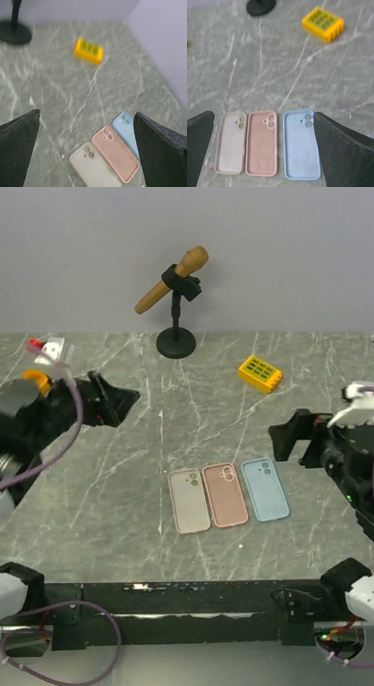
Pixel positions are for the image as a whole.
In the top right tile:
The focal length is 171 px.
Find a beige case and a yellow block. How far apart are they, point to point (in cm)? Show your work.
Beige case: at (230, 143), depth ≈ 44.0 cm
Yellow block: at (322, 23), depth ≈ 46.2 cm
Gap in the image plane ≈ 40.2 cm
Depth gap = 46.2 − 44.0 = 2.2 cm
Straight-line distance = √(gap in the image plane² + depth gap²) = √(40.2² + 2.2²) = 40.3 cm
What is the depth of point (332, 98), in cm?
41.0
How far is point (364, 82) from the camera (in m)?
0.402
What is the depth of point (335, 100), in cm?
40.7
